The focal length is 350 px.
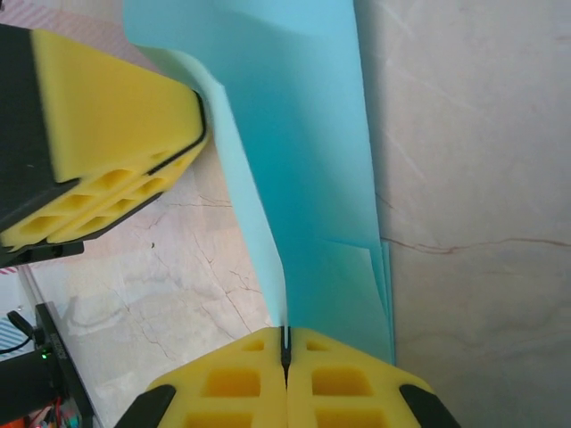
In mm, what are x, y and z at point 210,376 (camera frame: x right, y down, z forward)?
(-14, 32, 69)

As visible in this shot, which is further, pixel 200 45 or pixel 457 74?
pixel 200 45

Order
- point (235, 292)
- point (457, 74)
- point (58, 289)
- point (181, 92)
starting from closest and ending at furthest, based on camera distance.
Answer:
1. point (457, 74)
2. point (181, 92)
3. point (235, 292)
4. point (58, 289)

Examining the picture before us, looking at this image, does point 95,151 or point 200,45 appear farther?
point 200,45

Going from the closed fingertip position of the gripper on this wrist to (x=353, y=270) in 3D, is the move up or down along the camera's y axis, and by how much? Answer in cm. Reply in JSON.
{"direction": "up", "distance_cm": 2.1}

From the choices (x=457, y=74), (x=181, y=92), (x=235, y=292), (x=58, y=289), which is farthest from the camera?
(x=58, y=289)

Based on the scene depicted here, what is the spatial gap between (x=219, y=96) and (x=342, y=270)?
0.061 metres

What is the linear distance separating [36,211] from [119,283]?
0.517ft

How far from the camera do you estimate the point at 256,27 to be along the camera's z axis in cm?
9.7

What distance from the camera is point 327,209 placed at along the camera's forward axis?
9.1 cm

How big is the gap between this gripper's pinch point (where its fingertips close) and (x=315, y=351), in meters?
0.019

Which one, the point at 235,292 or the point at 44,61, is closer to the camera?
the point at 44,61

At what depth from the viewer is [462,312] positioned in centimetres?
7.2

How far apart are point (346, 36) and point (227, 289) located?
3.74 inches

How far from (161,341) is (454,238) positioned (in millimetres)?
164

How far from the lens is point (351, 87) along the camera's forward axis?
0.082m

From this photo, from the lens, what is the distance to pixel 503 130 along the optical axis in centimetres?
6.3

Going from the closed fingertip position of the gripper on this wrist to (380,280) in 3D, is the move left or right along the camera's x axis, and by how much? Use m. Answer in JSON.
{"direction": "right", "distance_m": 0.022}

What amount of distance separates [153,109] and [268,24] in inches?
1.51

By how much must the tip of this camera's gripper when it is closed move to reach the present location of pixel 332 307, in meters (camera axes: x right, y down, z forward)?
(0.012, -0.010, 0.001)

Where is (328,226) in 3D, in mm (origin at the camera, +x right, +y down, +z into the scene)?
(12, 3, 91)

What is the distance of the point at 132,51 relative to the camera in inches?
6.69

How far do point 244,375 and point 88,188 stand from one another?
0.194 feet

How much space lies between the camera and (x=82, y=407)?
33.1 centimetres

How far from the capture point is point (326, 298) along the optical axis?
0.095 metres

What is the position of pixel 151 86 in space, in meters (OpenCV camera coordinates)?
(-0.034, -0.034, 0.091)

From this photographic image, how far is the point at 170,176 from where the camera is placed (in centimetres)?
11.7
